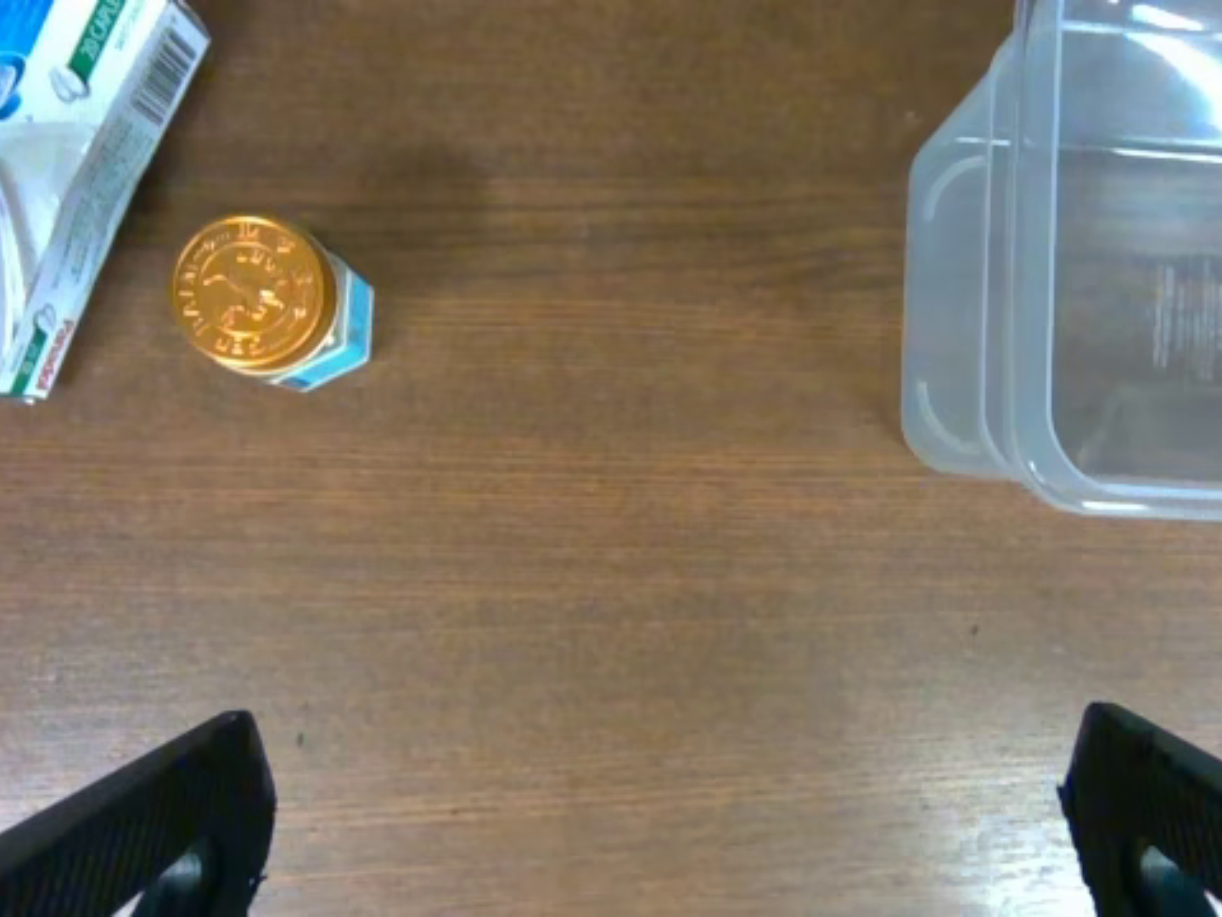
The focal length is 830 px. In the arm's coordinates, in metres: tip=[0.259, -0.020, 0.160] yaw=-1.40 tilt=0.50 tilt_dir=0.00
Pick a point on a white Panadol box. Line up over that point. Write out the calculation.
White Panadol box: at (49, 85)
Spot straight below the gripper: (625, 583)
Error right in the image ≈ -0.159 m
Error up in the image ≈ 0.139 m
Image right, in the arm's axes = (cos(yaw), sin(yaw)) = (cos(-1.40), sin(-1.40)) = (0.170, -0.985)
Image up, in the arm's axes = (-sin(yaw), cos(yaw)) = (0.985, 0.170)
Move = error right × image right + error up × image up = -0.159 × (0.170, -0.985) + 0.139 × (0.985, 0.170) = (0.110, 0.180) m
New position = tip + move = (0.259, -0.020) + (0.110, 0.180) = (0.369, 0.160) m
Distance to move = √(0.110² + 0.180²) = 0.211 m
Lined up to begin with (within 0.02 m)? 0.211 ≥ 0.02, so no
